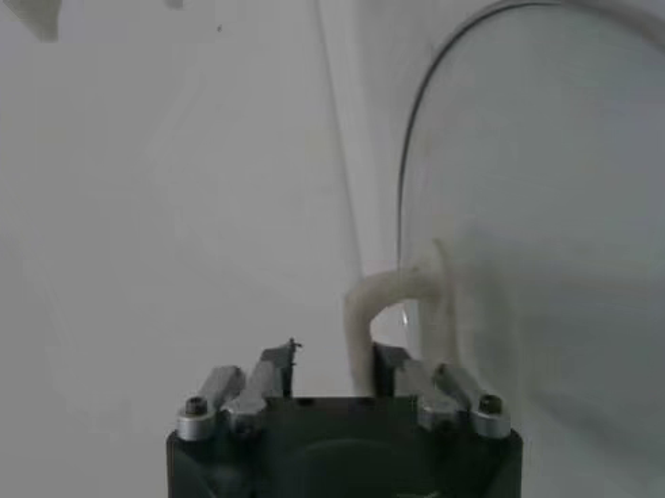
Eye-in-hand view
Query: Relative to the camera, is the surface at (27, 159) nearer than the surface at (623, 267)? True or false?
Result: false
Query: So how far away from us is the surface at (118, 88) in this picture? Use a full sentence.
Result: The range from the camera to the surface at (118, 88) is 51.2 cm.
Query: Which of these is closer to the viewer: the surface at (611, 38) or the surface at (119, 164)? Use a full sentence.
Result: Depth-wise, of the surface at (611, 38) and the surface at (119, 164), the nearer is the surface at (611, 38).
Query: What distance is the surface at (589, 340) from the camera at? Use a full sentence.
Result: The distance from the camera to the surface at (589, 340) is 16.2 cm.
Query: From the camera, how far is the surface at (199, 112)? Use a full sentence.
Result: Seen from the camera, the surface at (199, 112) lies at a depth of 52.5 cm.
